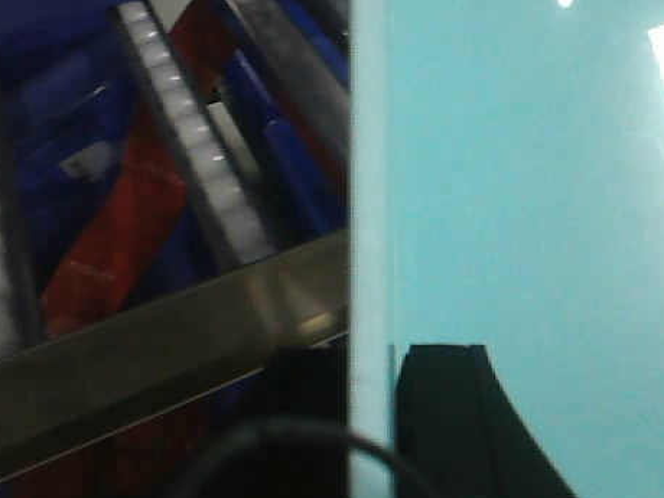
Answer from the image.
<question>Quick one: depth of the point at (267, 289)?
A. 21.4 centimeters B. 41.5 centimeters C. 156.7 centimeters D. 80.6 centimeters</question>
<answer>B.</answer>
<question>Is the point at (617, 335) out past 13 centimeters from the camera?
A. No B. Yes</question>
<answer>B.</answer>
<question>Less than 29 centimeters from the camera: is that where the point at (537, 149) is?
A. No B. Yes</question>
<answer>B.</answer>
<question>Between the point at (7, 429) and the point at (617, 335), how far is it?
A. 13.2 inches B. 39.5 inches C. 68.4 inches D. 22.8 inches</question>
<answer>A.</answer>
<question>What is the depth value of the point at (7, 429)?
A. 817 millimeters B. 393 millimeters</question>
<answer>B.</answer>
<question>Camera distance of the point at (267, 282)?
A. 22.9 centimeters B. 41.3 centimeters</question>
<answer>B.</answer>
